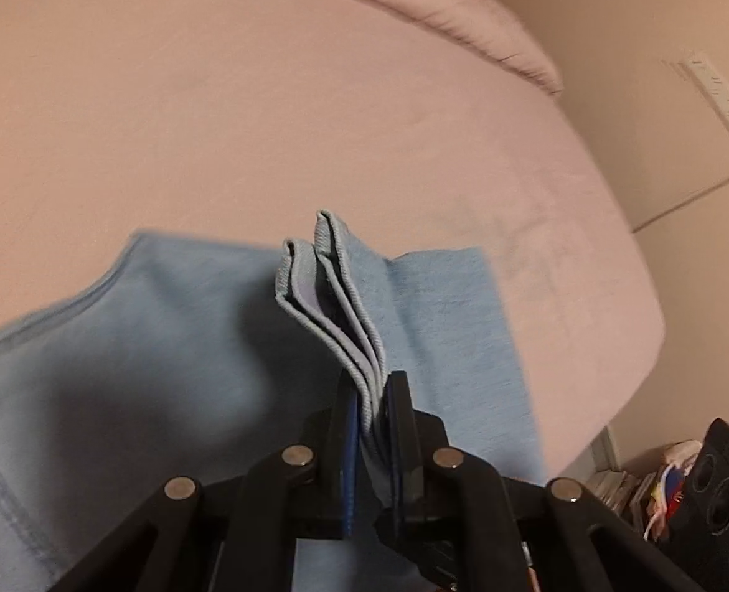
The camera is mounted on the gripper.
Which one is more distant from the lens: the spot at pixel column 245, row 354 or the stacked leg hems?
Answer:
the spot at pixel column 245, row 354
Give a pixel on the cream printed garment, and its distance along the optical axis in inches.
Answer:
This image doesn't seem to have a cream printed garment in it.
